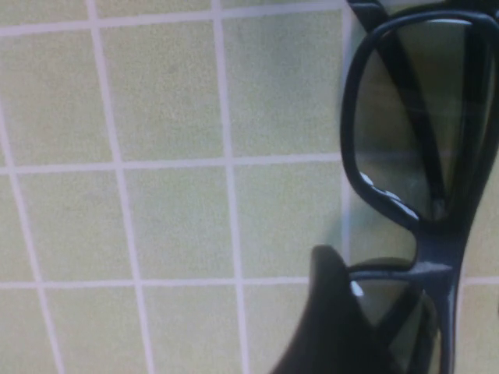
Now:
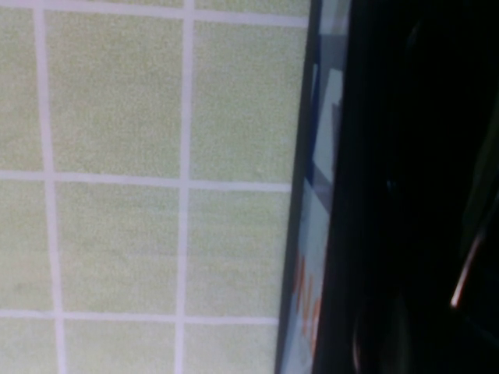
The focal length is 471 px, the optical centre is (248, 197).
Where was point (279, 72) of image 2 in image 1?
out of view
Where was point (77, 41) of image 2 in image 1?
out of view
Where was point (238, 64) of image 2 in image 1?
out of view
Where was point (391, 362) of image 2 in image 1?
on the gripper
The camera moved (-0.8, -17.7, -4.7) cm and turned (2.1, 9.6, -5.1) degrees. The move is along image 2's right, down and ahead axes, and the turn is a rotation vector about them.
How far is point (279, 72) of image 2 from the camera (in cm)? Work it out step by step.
Same point in image 1: out of view, so can't triangulate
Depth ≈ 13.4 cm
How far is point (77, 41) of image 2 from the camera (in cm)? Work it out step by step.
Same point in image 1: out of view, so can't triangulate
Depth ≈ 12.8 cm
